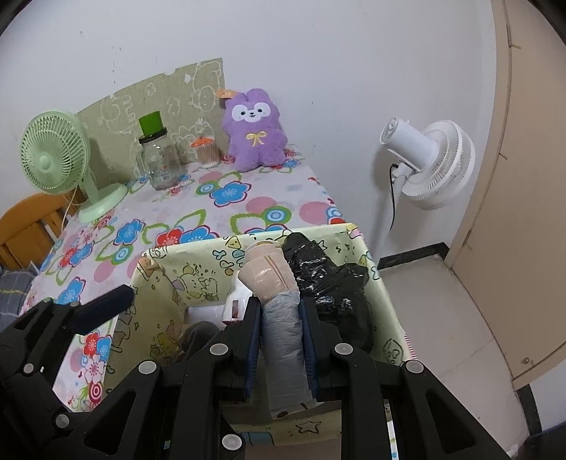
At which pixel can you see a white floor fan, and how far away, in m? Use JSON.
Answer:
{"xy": [428, 161], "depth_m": 0.529}

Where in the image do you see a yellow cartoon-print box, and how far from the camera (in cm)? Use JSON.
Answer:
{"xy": [191, 266], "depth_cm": 19.9}

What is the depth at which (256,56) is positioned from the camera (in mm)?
478

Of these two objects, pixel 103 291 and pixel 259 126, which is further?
pixel 259 126

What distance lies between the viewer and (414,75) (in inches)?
21.34

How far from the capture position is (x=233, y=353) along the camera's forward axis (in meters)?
0.07

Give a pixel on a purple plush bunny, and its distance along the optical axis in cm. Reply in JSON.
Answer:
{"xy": [254, 134], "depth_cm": 49.1}

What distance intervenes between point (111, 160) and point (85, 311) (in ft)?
2.15

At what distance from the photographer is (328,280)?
0.15 metres

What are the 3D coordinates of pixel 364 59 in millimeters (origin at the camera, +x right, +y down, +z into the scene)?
(236, -498, 510)

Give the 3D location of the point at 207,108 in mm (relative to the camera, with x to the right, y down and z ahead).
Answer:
(-199, -331, 542)

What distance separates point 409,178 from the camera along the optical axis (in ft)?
1.97

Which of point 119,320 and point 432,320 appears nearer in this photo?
point 119,320

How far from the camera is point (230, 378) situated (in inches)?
2.55

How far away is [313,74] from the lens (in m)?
0.53

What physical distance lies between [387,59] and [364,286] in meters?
0.71

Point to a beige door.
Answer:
(527, 175)

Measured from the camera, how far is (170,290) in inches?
8.16

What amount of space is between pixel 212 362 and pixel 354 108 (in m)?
0.72

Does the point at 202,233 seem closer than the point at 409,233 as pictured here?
Yes

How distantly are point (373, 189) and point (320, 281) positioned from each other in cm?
75.3
